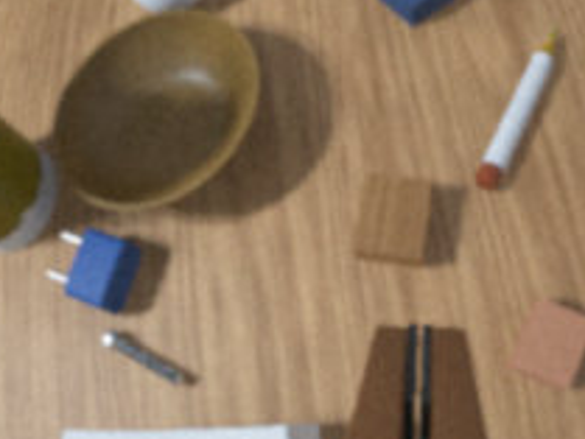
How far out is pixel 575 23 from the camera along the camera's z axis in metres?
0.26

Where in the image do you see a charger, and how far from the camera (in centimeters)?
(102, 269), 24.3 centimeters

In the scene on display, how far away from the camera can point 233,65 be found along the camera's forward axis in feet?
0.88

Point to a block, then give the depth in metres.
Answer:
(393, 219), 0.228 metres

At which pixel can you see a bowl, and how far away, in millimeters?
(155, 110), 284 millimeters

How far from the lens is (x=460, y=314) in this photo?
224mm

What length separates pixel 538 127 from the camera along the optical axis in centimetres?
24.3

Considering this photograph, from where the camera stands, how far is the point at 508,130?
23.5 cm

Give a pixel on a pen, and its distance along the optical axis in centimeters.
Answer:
[516, 116], 23.6 centimeters

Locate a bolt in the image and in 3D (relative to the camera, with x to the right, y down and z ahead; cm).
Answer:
[141, 356], at (-6.6, 5.8, 24.0)

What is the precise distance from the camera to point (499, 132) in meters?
0.24

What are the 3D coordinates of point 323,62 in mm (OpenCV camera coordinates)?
(14, -77, 277)

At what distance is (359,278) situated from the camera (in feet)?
0.78

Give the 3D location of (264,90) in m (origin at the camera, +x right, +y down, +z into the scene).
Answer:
(-0.015, -0.062, 0.279)

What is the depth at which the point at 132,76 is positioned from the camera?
0.936 feet
